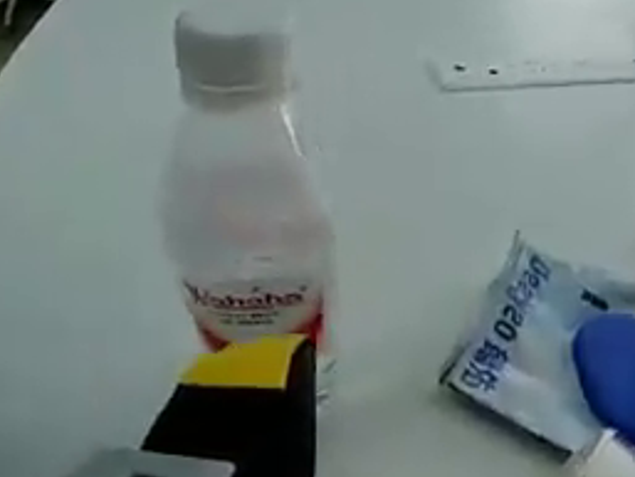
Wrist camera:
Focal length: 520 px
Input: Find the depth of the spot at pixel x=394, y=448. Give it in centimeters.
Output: 22.1 centimeters
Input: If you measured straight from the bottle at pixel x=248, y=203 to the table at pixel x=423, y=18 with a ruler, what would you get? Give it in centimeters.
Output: 49.4 centimeters
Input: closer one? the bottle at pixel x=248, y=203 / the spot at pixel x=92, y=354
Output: the bottle at pixel x=248, y=203
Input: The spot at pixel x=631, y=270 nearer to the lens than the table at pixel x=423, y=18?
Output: yes
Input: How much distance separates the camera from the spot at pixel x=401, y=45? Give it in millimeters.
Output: 496 millimeters
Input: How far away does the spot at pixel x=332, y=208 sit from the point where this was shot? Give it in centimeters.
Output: 33.1 centimeters
